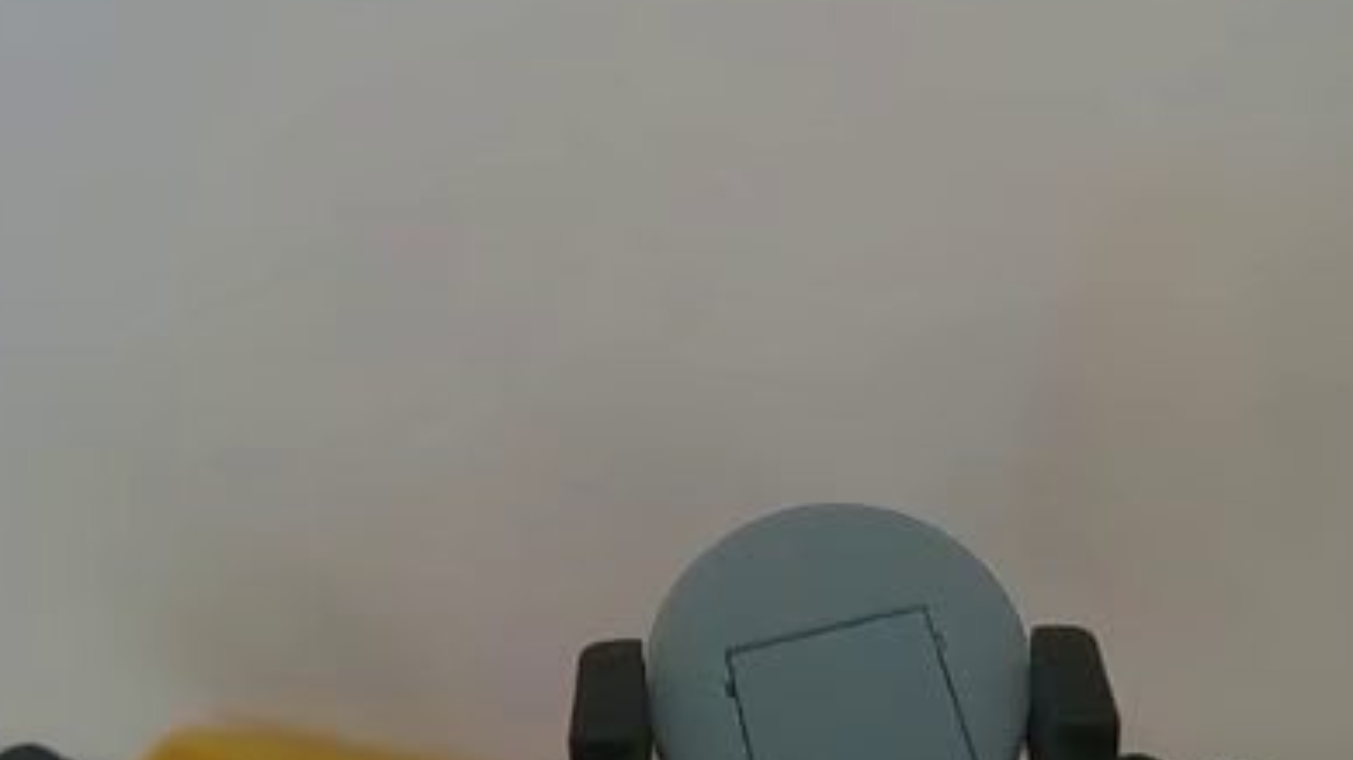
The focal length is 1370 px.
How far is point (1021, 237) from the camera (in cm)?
27.2
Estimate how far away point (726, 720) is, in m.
0.163
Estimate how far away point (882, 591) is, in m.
0.170
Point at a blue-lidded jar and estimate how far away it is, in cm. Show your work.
Location: (837, 654)
Edge pixels: (657, 737), (1021, 737)
Span in pixels = 1021 − 657 = 364 px
True span ≈ 4.3 cm
Distance = focal length × true span / span in pixels = 1370 × 4.3 / 364 = 16.2 cm
